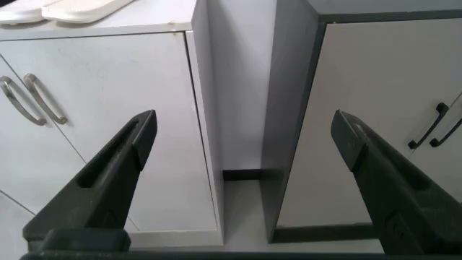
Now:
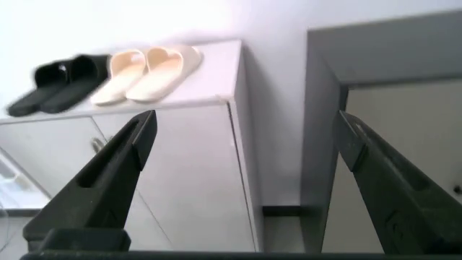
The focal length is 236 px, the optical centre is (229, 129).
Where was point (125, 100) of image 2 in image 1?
[42, 19]
